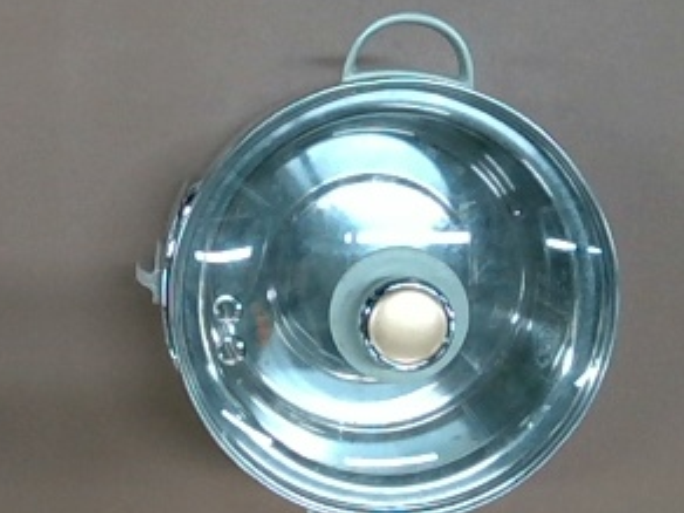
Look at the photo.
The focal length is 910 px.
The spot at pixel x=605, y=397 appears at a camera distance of 64.1 cm.
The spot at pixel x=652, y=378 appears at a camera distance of 64.2 cm.
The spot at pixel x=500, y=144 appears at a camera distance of 50.7 cm.
